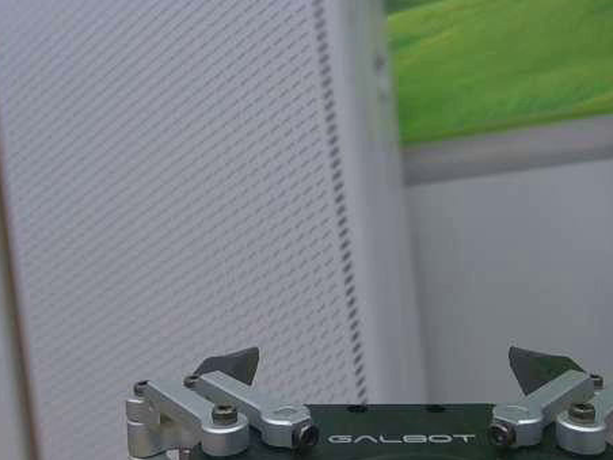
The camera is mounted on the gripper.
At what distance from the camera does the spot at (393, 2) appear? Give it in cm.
The depth is 109.2 centimeters.

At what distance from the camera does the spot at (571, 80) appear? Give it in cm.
The depth is 97.3 centimeters.

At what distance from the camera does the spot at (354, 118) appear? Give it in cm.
The depth is 64.2 centimeters.

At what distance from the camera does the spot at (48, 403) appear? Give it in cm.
The depth is 82.1 centimeters.

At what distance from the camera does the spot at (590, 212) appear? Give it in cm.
The depth is 97.4 centimeters.

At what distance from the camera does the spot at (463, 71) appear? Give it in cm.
The depth is 105.0 centimeters.

